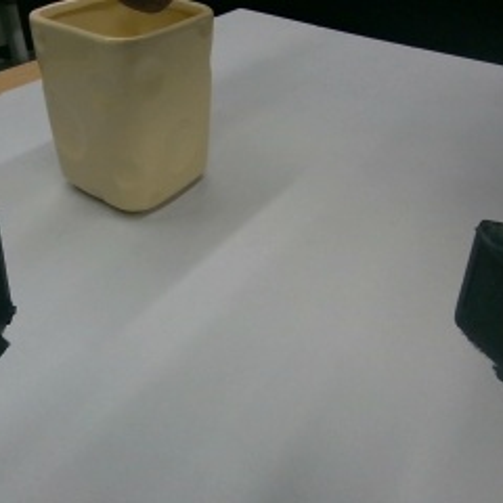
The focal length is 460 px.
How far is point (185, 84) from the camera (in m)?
0.258
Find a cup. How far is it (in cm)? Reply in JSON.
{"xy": [126, 103], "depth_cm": 23.7}
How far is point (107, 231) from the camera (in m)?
0.281
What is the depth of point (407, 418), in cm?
19.1
